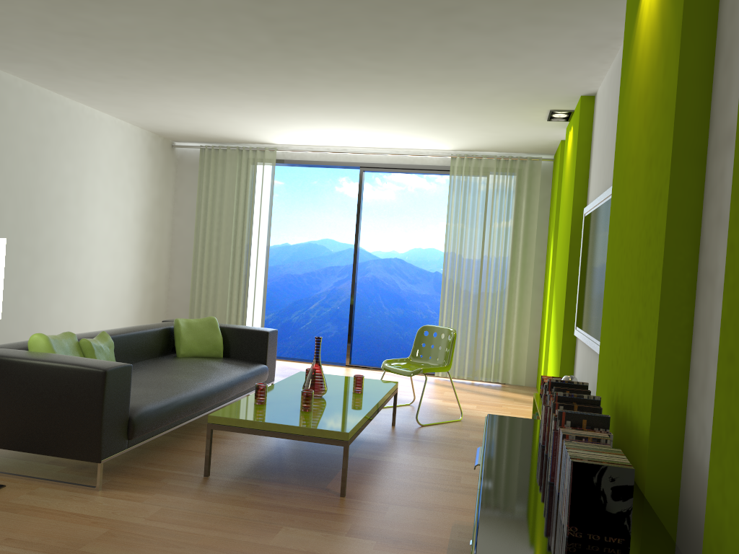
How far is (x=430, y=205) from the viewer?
45.1 ft

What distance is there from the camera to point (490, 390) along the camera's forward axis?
22.6ft

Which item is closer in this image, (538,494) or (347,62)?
(538,494)

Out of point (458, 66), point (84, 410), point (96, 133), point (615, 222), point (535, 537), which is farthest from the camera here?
point (96, 133)

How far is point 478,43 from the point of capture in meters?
3.89

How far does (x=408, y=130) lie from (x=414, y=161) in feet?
3.69

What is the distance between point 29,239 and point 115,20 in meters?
2.66

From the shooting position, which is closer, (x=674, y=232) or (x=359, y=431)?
(x=674, y=232)

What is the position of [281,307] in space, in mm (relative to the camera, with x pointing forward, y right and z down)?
(13731, -1881, 658)

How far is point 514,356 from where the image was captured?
23.6 feet

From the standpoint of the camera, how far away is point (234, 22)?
382 centimetres

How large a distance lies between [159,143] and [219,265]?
1639mm

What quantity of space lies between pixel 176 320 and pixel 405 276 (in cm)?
883

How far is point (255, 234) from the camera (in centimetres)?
786

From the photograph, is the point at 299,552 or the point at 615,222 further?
the point at 615,222

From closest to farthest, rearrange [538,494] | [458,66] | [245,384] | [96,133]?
[538,494] → [458,66] → [245,384] → [96,133]

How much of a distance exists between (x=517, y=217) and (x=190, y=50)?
13.6ft

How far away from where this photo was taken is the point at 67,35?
430cm

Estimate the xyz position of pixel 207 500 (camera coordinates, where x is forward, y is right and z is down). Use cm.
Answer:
(323, -82, 113)

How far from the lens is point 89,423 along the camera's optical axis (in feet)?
10.6

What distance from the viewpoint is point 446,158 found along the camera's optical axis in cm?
751

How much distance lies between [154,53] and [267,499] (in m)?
3.16

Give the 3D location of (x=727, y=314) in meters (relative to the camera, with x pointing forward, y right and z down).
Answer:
(1.40, 0.78, 0.08)
